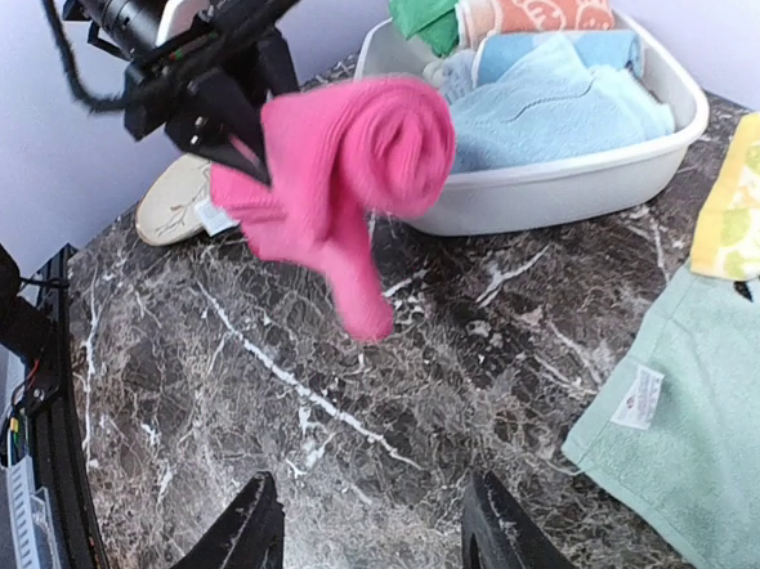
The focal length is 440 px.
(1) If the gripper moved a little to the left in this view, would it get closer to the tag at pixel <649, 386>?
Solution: no
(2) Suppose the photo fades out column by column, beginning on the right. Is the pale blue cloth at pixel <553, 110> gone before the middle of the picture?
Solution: yes
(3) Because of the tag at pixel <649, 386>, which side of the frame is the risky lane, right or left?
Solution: right
